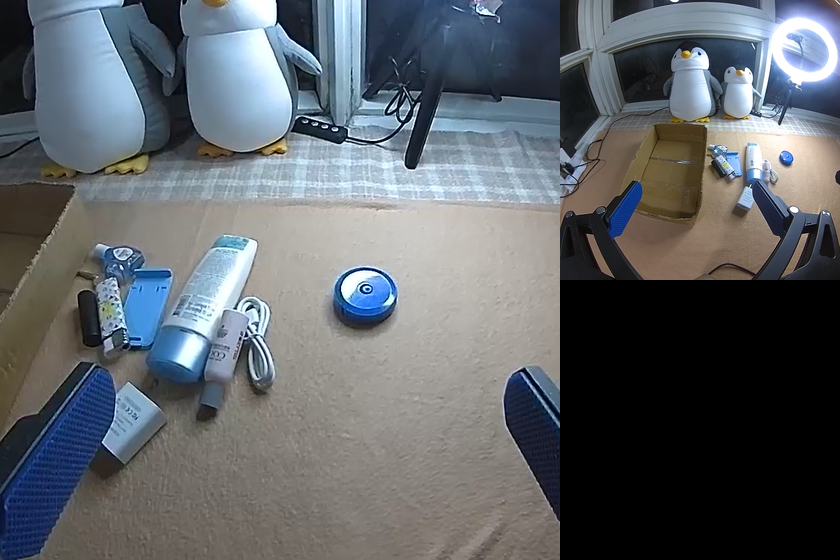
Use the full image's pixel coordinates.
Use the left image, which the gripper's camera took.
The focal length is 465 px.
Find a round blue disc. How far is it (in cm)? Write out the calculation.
Location: (366, 298)
Opposite edges: (332, 296), (397, 296)
Size in pixels = 397 − 332 = 65 px
Actual size ≈ 5.1 cm
Distance = focal length × actual size / size in pixels = 465 × 5.1 / 65 = 36.5 cm
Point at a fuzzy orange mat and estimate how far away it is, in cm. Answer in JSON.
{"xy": [456, 463], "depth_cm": 26.6}
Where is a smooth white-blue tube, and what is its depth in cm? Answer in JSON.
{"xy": [204, 306], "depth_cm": 33.8}
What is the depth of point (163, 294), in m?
0.378
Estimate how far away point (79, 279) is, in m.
0.398
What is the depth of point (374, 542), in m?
0.232
